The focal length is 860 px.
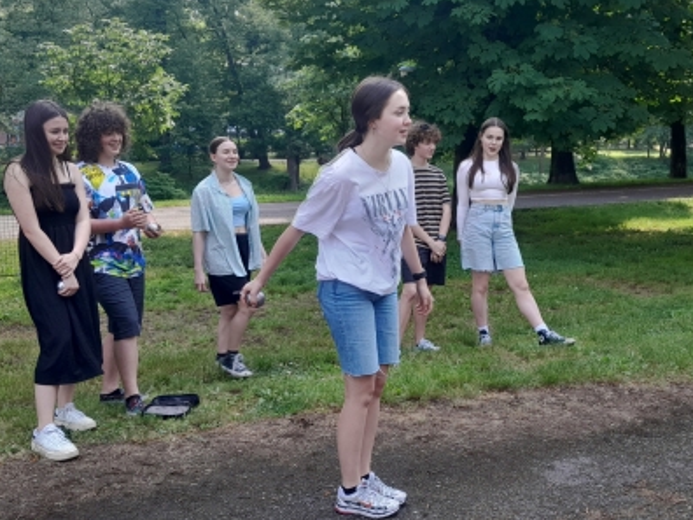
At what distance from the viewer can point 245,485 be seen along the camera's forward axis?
4178mm

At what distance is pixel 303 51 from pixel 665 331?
894cm

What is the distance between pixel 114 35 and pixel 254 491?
2710 cm

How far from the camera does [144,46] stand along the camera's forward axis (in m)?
28.7

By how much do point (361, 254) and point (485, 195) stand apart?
3371 millimetres

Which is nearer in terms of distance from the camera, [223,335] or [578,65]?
[223,335]

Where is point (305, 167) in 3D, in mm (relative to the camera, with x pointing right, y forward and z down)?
(-2291, 49054, -5236)

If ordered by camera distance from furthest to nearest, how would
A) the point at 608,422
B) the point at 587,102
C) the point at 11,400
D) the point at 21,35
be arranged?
1. the point at 21,35
2. the point at 587,102
3. the point at 11,400
4. the point at 608,422

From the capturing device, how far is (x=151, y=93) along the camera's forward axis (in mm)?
28895

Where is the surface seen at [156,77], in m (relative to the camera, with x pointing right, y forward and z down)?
(-6.18, 28.85, -5.95)

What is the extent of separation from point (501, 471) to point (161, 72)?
27.1 metres

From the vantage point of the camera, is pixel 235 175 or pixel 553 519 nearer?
pixel 553 519

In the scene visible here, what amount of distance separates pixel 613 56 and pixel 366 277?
9.64 metres

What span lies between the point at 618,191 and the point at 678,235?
9462 mm

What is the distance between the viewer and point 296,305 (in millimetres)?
9330

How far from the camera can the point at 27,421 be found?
530 centimetres

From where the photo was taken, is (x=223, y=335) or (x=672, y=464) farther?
(x=223, y=335)

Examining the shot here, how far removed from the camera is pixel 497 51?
38.0ft

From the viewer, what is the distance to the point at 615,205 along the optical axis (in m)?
19.3

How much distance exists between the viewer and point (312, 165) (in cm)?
5026

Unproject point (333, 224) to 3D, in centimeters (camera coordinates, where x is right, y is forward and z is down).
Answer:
(-5, 356, -14)

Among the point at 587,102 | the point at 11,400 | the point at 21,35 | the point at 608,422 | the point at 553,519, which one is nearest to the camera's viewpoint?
the point at 553,519

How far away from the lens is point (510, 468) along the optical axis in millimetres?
4272
